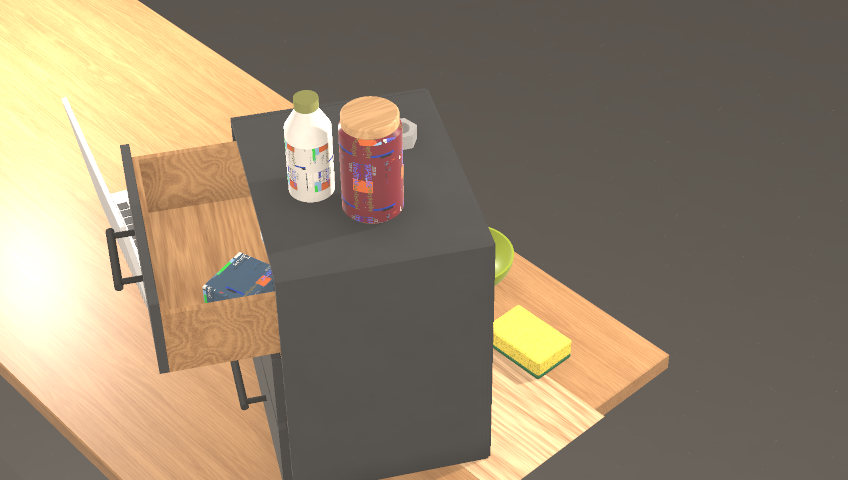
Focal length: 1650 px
Camera-to-box at (239, 279) range?
Options: 127 centimetres | 203 centimetres | 50 centimetres | 80 centimetres
203 centimetres
Tell me if the jar at (371, 159) is beyond 140 centimetres from the camera.
Options: No | Yes
Yes
From where this photo was taken, how far away is the spot at pixel (604, 149)?
Options: 1275 centimetres | 720 centimetres | 2256 centimetres | 407 centimetres
407 centimetres
Find the depth of the sponge at (530, 342).
Options: 229 centimetres | 108 centimetres | 487 centimetres
229 centimetres
